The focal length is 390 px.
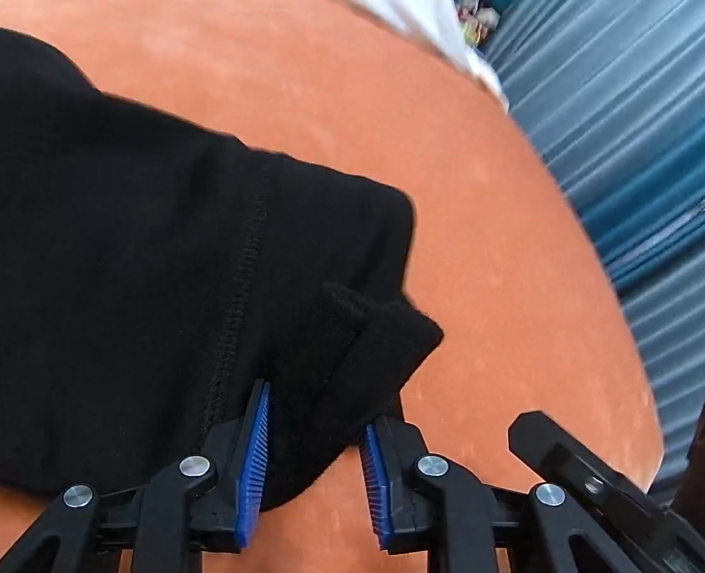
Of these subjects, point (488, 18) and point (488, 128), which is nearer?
point (488, 128)

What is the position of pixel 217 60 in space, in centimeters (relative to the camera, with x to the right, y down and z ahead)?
(-12.8, -22.6, 32.8)

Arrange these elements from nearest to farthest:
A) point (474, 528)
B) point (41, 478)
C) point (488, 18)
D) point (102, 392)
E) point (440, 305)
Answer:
point (474, 528) → point (41, 478) → point (102, 392) → point (440, 305) → point (488, 18)

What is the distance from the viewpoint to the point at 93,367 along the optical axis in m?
0.14

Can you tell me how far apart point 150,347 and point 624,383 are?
80.8 centimetres

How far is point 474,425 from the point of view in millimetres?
282

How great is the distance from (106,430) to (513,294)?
431mm

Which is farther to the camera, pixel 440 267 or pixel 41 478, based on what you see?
pixel 440 267

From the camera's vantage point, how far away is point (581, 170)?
1.63 m

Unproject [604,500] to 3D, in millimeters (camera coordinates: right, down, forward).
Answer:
(93, 74, 105)

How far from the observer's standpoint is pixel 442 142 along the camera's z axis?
568 mm

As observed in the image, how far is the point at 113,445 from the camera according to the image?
134 mm

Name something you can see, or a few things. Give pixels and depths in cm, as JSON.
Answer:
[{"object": "orange bedspread", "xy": [346, 80], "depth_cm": 47.8}]

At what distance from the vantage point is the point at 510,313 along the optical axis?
1.358 ft

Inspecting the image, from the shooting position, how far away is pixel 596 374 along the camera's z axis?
531 millimetres

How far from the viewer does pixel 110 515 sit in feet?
0.20

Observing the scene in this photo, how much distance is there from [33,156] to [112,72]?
0.438 feet

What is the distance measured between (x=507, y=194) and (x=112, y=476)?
676 millimetres
